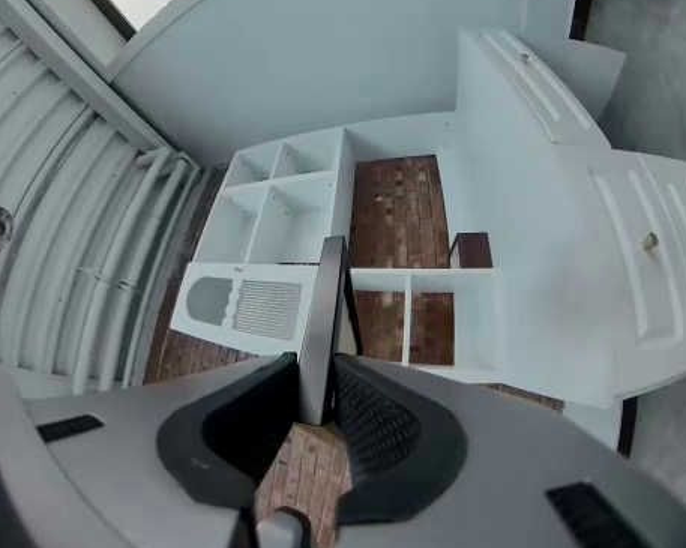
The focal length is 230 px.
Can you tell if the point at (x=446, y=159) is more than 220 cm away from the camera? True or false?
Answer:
False
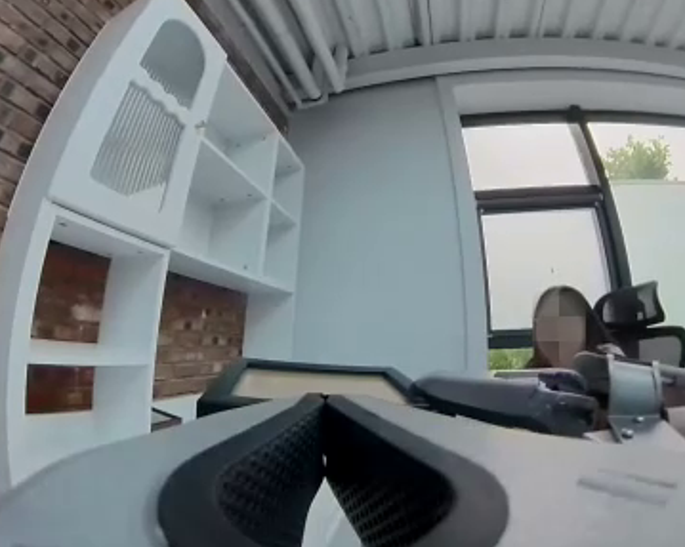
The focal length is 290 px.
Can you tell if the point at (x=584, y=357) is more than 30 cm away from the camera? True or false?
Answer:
False
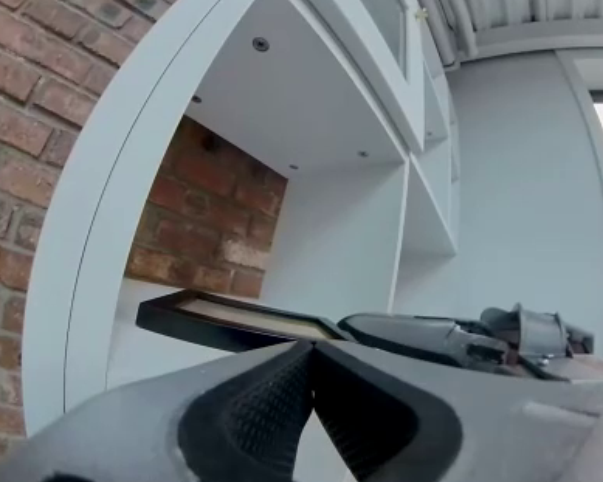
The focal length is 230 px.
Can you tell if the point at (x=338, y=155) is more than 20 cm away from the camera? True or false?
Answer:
True
